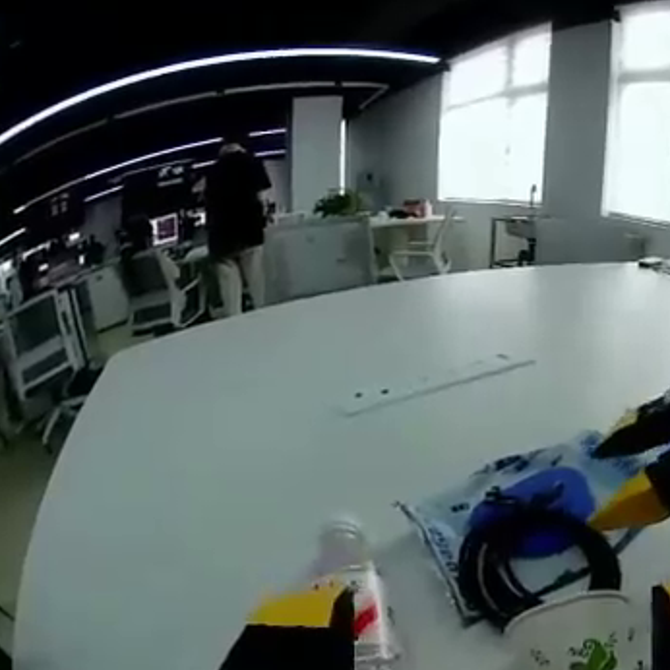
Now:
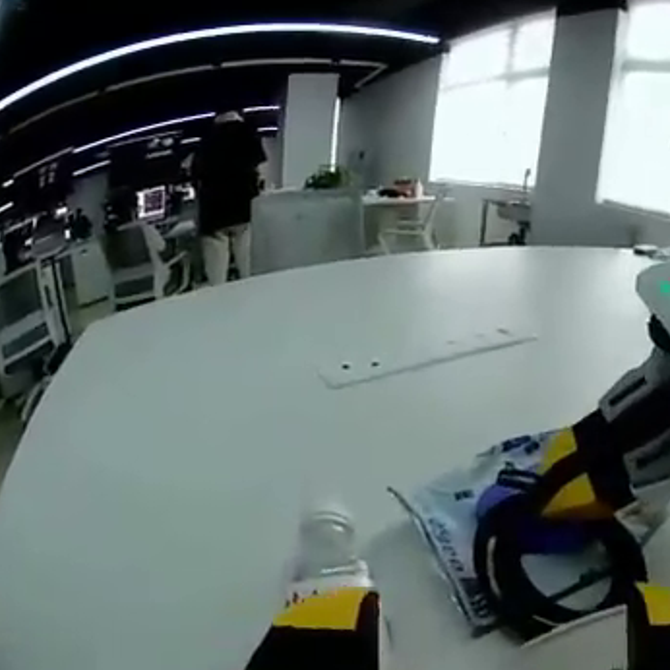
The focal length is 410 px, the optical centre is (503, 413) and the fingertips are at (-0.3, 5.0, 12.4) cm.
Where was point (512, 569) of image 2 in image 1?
[499, 571]
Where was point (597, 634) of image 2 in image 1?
[577, 611]
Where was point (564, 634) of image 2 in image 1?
[546, 610]
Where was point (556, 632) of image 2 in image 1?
[539, 608]
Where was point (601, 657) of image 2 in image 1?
[581, 631]
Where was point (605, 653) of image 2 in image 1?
[584, 628]
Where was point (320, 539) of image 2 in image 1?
[334, 545]
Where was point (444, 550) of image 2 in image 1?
[442, 554]
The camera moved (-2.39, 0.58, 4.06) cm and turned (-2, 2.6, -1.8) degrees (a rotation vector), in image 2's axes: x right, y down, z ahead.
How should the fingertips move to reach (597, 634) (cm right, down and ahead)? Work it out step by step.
Match in image 1: (577, 611)
Lens distortion: too large to triangulate
Depth by eye ≈ 14.7 cm
Right of the camera ≈ 3.8 cm
Down from the camera ≈ 9.0 cm
From the fingertips = (right, down, depth) - fingertips = (3.8, 9.0, 14.7) - (-0.3, 5.0, 12.4) = (4.1, 4.0, 2.3) cm
Would closing now pinch that exact spot? no
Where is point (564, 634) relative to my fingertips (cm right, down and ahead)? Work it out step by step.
Match in image 1: (546, 610)
Lens distortion: too large to triangulate
Depth by eye ≈ 15.2 cm
Right of the camera ≈ 2.5 cm
Down from the camera ≈ 9.2 cm
From the fingertips = (right, down, depth) - fingertips = (2.5, 9.2, 15.2) - (-0.3, 5.0, 12.4) = (2.8, 4.2, 2.8) cm
Would closing now pinch that exact spot? no
